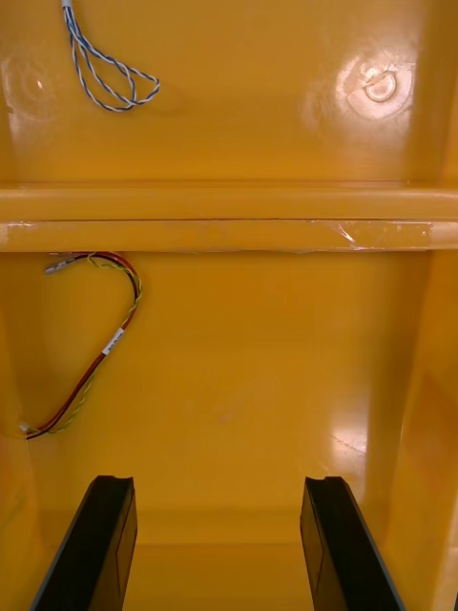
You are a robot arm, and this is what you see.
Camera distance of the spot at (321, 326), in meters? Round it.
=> 0.27 m
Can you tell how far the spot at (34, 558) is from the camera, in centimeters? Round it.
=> 31 cm
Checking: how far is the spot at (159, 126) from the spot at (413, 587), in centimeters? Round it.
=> 39 cm
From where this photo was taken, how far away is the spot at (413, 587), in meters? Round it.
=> 0.29 m
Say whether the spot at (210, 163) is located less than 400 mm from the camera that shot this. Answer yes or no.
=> Yes
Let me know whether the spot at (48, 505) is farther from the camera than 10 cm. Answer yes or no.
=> Yes
